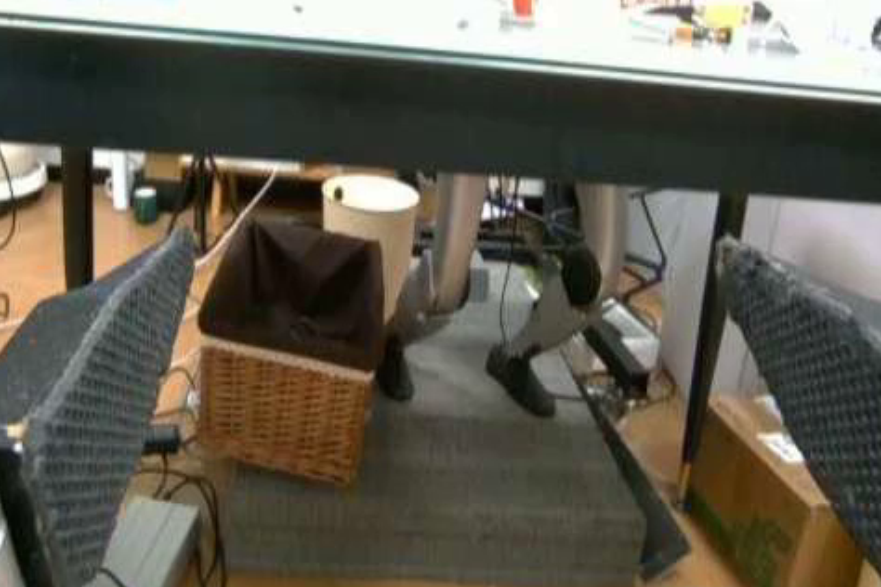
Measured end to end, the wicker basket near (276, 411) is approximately 293 mm.
